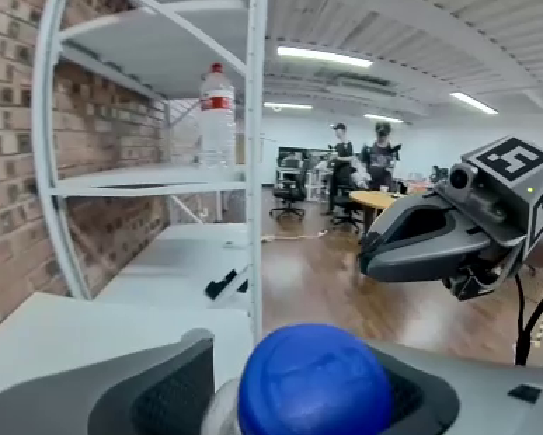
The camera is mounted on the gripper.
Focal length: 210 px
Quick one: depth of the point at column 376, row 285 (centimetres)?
179.6

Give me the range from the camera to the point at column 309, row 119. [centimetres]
504.0

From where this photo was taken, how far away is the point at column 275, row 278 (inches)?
75.6

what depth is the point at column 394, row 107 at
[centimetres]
442.5

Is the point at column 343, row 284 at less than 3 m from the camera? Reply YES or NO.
YES

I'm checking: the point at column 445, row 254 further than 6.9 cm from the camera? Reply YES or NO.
YES

